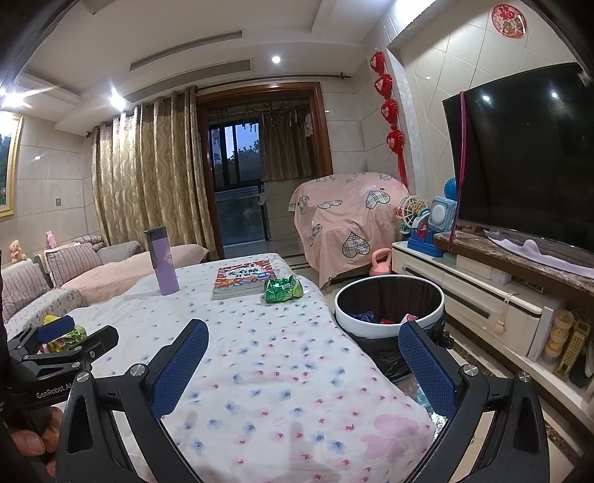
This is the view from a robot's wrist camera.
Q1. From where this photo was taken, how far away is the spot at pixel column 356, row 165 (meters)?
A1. 2.437 meters

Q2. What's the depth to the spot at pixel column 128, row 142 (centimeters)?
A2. 188.3 centimeters

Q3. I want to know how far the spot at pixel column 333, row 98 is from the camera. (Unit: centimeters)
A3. 222.0 centimeters

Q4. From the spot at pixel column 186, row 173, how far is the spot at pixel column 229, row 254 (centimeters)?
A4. 143.2 centimeters

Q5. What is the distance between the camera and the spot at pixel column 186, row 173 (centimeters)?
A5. 213.2 centimeters

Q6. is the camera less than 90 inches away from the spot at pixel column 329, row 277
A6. Yes

